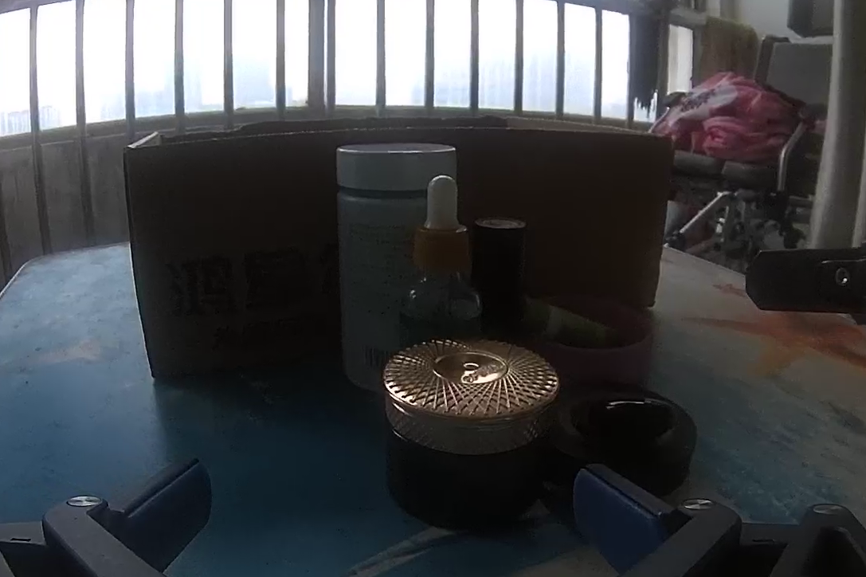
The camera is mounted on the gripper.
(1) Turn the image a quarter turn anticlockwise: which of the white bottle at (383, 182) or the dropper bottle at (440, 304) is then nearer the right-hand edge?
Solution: The dropper bottle
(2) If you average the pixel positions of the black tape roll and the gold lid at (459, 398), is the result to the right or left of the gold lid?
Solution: Right
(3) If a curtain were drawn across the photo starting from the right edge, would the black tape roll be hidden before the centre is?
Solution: Yes
